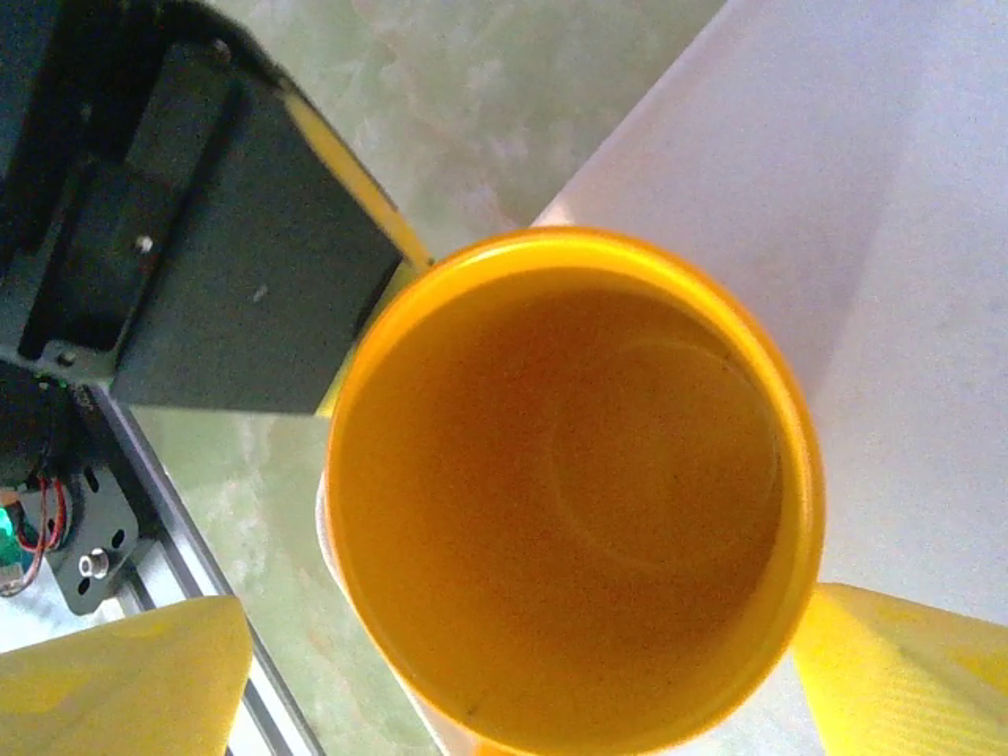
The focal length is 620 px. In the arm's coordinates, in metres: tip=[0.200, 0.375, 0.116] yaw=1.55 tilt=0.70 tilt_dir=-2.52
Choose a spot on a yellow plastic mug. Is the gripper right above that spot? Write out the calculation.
Yellow plastic mug: pixel (575, 473)
Spot straight below the gripper: (657, 541)
Offset right in the image ~ -0.021 m
Offset up in the image ~ 0.019 m
Image right, in the arm's axes = (cos(yaw), sin(yaw)) = (cos(1.55), sin(1.55)) = (0.021, 1.000)
Image up, in the arm's axes = (-sin(yaw), cos(yaw)) = (-1.000, 0.021)
Move = offset right * image right + offset up * image up = -0.021 * (0.021, 1.000) + 0.019 * (-1.000, 0.021) = (-0.019, -0.021) m
Target = tip + move = (0.200, 0.375) + (-0.019, -0.021) = (0.181, 0.354) m
Length of the move = sqrt((-0.019)**2 + (-0.021)**2) = 0.028 m
Lined up (within 0.02 m)? 0.028 >= 0.02, so no
